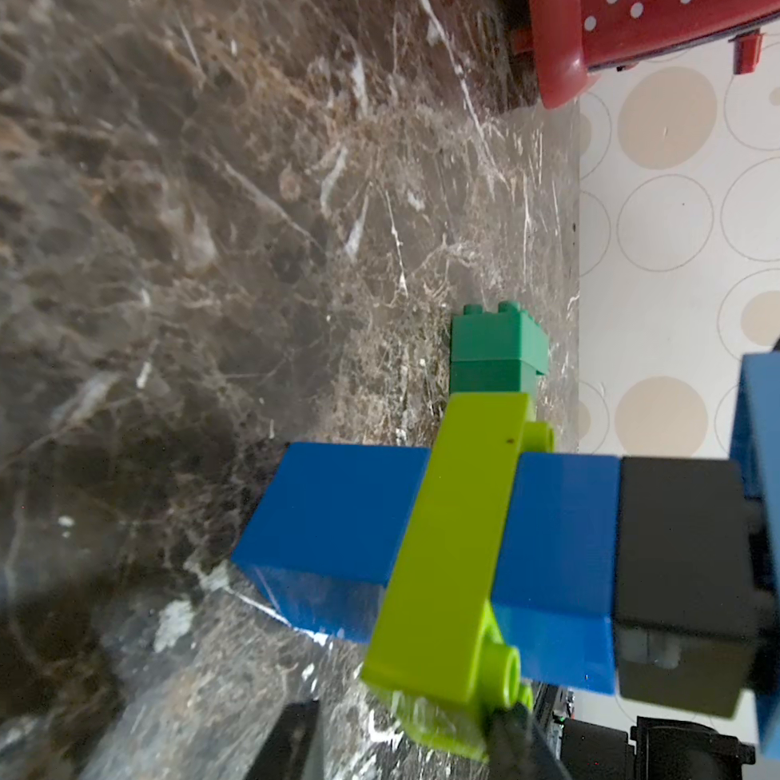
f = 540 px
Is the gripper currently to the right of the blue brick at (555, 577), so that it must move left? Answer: No.
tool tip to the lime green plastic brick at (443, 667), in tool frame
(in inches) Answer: 0.3 in to the right, 0.7 in up and 0.1 in back.
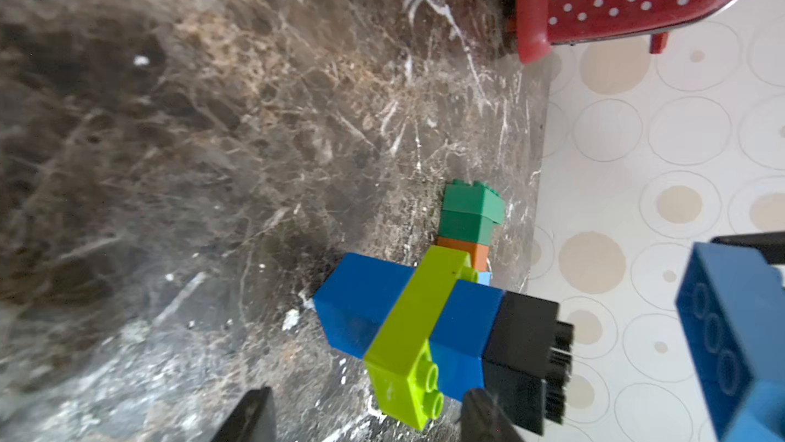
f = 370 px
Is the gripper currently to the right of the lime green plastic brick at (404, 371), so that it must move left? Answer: No.
